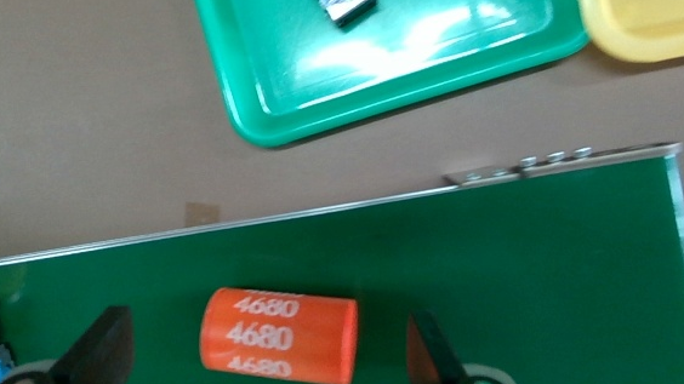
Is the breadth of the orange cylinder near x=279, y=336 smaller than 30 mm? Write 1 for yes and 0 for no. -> 0
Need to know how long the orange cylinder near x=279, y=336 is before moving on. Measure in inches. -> The true length of the orange cylinder near x=279, y=336, not its pixel size, is 3.4 in.
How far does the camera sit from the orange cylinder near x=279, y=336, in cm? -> The depth of the orange cylinder near x=279, y=336 is 24.9 cm.
